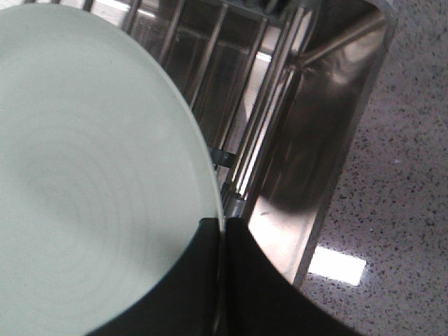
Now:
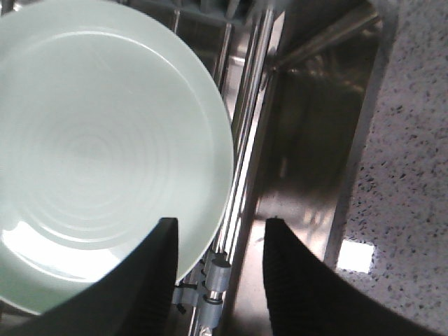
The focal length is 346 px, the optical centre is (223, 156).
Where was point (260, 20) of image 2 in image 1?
[291, 16]
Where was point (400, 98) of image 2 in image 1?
[394, 81]
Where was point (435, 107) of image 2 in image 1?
[421, 91]
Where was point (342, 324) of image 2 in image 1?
on the gripper
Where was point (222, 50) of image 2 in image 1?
[257, 39]
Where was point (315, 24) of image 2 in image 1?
[333, 25]
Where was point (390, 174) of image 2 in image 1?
[382, 140]
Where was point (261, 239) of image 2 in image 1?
[269, 207]
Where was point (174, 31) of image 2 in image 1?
[220, 20]
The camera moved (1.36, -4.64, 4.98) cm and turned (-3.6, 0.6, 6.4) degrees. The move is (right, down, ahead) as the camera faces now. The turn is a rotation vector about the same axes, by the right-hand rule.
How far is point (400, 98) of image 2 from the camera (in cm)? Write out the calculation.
Same point in image 1: (394, 81)
Lens distortion: small
With the camera's turn undone = (394, 81) rotated by (3.6, -0.6, -6.4) degrees = (382, 40)
Parallax in y = 40 - 98 = -58 px
Pixels from centre = 40 - 156 = -116 px
Depth = (focal length * move down - pixels from centre * move ahead) / parallax = (346 * (-4.64) - (-116) * 4.98) / (-58) = (-1605.44 - (-577.68)) / (-58) = -1027.76 / (-58) = 17.7 cm
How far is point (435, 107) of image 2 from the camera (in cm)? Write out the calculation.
Same point in image 1: (421, 91)
Lens distortion: small
With the camera's turn undone = (421, 91) rotated by (3.6, -0.6, -6.4) degrees = (410, 47)
Parallax in y = 47 - 107 = -60 px
Pixels from centre = 47 - 156 = -109 px
Depth = (focal length * move down - pixels from centre * move ahead) / parallax = (346 * (-4.64) - (-109) * 4.98) / (-60) = (-1605.44 - (-542.82)) / (-60) = -1062.62 / (-60) = 17.7 cm
